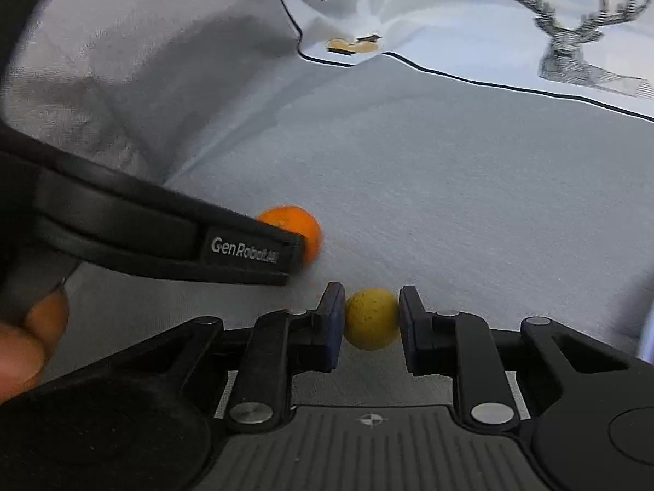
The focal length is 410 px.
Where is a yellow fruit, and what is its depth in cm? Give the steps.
Location: (371, 311)
Opposite edges: (371, 288), (371, 349)
Apparent span = 349 − 288 = 61 px
Real span ≈ 2.1 cm
Distance = focal length × real span / apparent span = 410 × 2.1 / 61 = 14.1 cm
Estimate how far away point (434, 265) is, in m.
0.232
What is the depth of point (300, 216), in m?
0.232
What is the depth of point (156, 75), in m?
0.261
